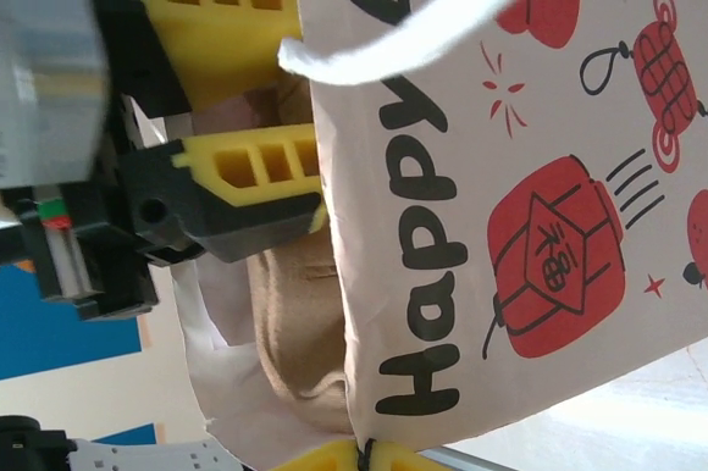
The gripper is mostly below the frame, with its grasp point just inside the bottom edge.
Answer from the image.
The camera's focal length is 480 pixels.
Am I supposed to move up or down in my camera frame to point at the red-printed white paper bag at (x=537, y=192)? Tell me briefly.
The answer is up.

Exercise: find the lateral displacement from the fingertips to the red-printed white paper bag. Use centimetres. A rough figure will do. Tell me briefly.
About 4 centimeters to the right.

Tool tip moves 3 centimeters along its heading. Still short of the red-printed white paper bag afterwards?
Yes.

